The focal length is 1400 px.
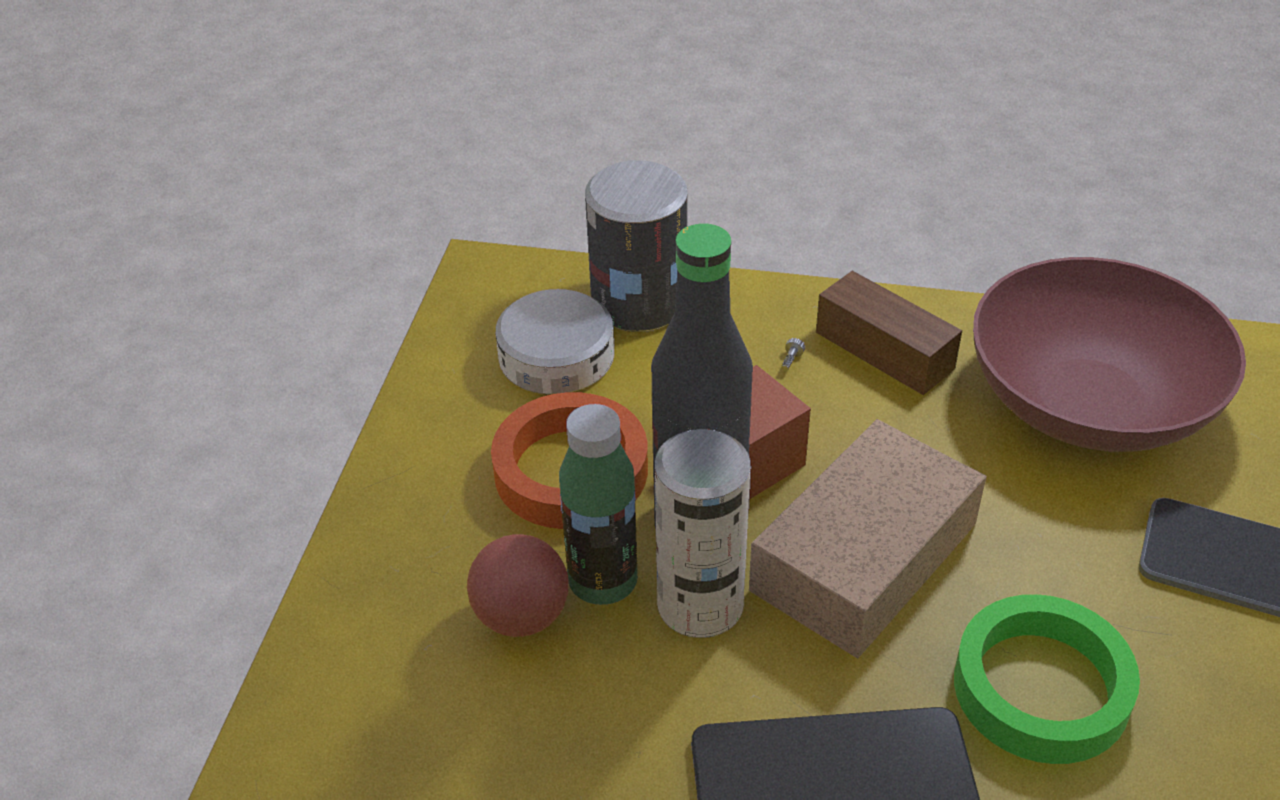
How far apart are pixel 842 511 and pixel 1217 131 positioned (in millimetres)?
2250

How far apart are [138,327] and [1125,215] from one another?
70.20 inches

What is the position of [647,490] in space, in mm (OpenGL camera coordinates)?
(5, -61, -940)

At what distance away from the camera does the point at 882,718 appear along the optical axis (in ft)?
2.621

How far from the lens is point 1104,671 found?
821 mm

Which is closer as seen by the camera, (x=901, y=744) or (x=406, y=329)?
(x=901, y=744)

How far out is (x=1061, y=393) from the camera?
993 millimetres

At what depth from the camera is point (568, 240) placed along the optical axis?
256.2cm

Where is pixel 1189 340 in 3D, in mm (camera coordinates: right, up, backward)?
(391, 42, -995)

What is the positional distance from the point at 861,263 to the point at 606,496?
5.800 ft

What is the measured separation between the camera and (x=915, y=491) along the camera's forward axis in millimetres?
871

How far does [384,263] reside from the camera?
2.525 m

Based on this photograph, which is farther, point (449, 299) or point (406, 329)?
point (406, 329)

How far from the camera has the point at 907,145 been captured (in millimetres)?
2761

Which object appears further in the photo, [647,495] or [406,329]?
[406,329]

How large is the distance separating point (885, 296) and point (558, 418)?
257 millimetres

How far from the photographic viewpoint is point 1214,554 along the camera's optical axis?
0.880 metres
